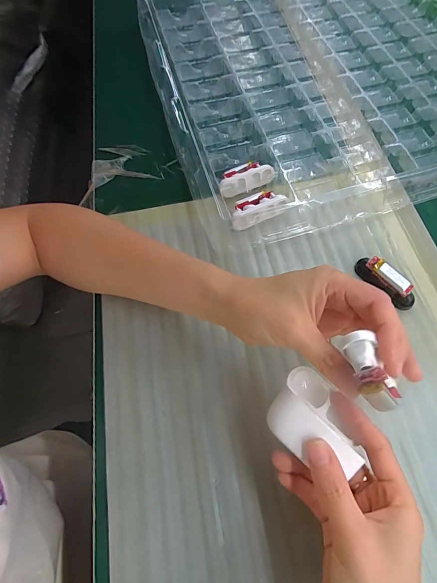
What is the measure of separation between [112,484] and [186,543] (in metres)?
0.067

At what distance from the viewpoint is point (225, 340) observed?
0.296 m

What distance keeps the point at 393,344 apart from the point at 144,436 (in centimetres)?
19.9

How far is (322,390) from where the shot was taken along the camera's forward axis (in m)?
0.239

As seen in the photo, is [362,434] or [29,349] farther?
[29,349]

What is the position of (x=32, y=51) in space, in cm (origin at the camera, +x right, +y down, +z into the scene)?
(-65.4, -88.0, 125.3)

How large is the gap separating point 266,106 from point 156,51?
0.551 ft

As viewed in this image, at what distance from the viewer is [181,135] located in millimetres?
371

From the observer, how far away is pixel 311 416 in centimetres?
20.8

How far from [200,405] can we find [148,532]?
84 millimetres

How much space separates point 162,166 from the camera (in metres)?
0.394

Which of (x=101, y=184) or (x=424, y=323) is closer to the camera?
(x=424, y=323)

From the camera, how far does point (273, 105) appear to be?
0.415m

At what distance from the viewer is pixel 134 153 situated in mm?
406

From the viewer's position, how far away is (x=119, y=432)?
0.290 m

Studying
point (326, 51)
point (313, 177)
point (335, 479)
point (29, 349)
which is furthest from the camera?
point (29, 349)

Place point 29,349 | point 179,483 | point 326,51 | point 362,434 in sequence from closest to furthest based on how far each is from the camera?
1. point 362,434
2. point 179,483
3. point 326,51
4. point 29,349

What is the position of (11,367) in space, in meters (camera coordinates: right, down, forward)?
(-0.621, 0.219, 1.201)

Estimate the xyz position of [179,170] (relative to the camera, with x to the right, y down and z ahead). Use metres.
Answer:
(-0.040, -0.143, 0.389)

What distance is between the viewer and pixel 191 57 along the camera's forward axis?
461mm

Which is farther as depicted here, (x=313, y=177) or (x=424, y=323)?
(x=313, y=177)

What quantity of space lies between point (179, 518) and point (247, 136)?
375mm

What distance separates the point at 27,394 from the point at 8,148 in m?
0.760
